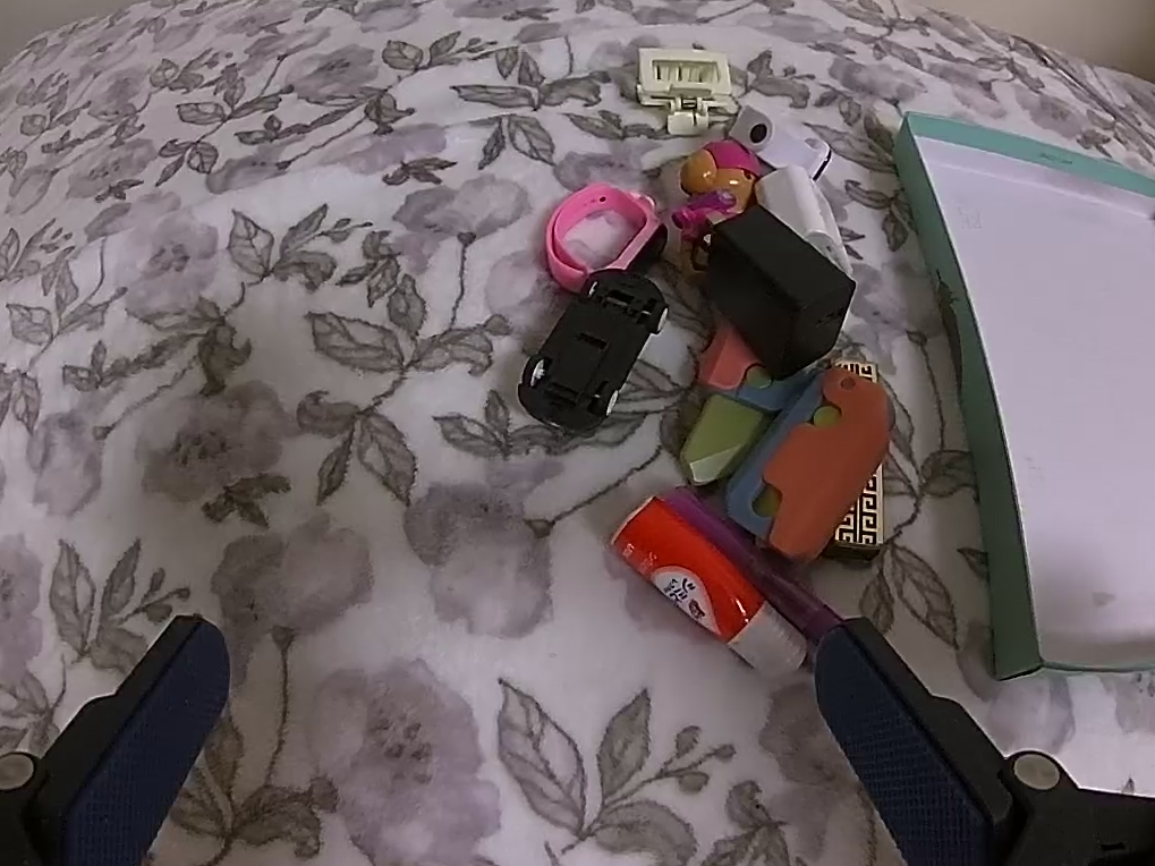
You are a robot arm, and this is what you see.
**closer to camera: the floral blanket at pixel (x=189, y=328) or the black block at pixel (x=769, y=281)?**
The black block.

**Quick one: is the black toy car at pixel (x=574, y=379) under 8 centimeters wide? Yes or no?**
Yes.

**What's the distance to the black toy car at pixel (x=574, y=379) from the camera position, in centimetres?**
25.0 centimeters.

